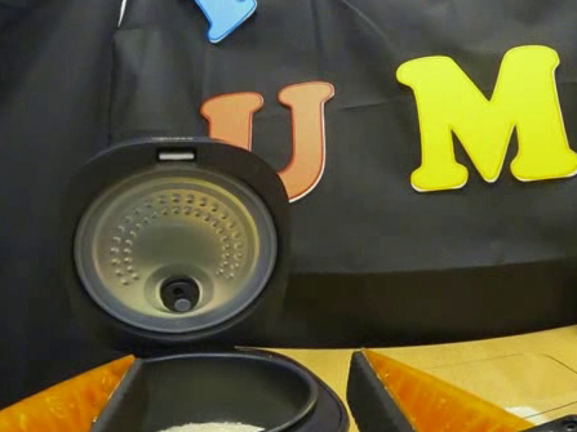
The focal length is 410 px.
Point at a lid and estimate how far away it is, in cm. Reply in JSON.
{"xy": [178, 205], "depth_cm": 36.1}
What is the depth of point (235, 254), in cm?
39.3
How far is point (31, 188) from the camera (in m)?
0.863
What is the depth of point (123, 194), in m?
0.338
